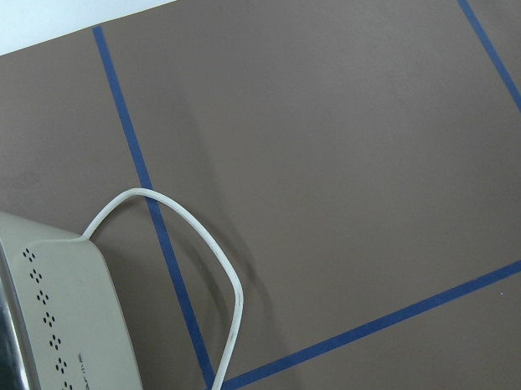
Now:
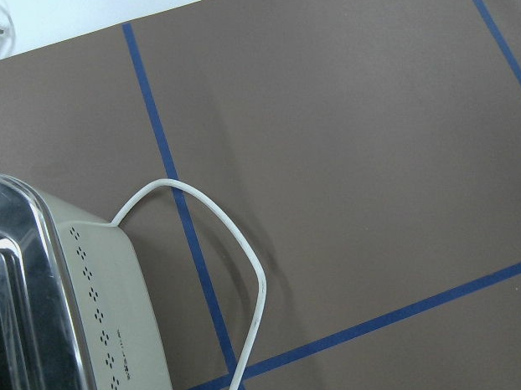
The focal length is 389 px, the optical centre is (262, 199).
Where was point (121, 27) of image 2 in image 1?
[91, 30]
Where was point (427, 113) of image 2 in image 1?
[408, 114]
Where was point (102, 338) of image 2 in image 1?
[58, 366]
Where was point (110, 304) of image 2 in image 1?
[70, 327]
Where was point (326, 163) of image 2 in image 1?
[305, 168]
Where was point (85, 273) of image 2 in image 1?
[40, 297]
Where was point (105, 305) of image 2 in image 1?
[63, 330]
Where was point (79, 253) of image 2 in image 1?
[33, 276]
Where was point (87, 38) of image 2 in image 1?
[56, 43]
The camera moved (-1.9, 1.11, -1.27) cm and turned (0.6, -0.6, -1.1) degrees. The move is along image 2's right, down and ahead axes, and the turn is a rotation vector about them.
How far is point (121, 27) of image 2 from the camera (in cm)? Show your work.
Match in image 1: (91, 30)
Lens distortion: small
Without the rotation = (91, 30) rotated by (-0.6, 0.6, 1.1) degrees = (100, 32)
Parallax in x = 100 - 121 = -21 px
Pixels from centre = 100 - 262 = -162 px
Depth = (focal length * move right - pixels from centre * move ahead) / parallax = (389 * (-1.9) - (-162) * (-1.27)) / (-21) = (-739.1 - 205.74) / (-21) = -944.84 / (-21) = 45.0 cm
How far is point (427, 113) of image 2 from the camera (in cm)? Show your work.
Match in image 1: (408, 114)
Lens distortion: small
Without the rotation = (408, 114) rotated by (-0.6, 0.6, 1.1) degrees = (414, 121)
Parallax in x = 414 - 427 = -13 px
Pixels from centre = 414 - 262 = 152 px
Depth = (focal length * move right - pixels from centre * move ahead) / parallax = (389 * (-1.9) - 152 * (-1.27)) / (-13) = (-739.1 - (-193.04)) / (-13) = -546.06 / (-13) = 42.0 cm
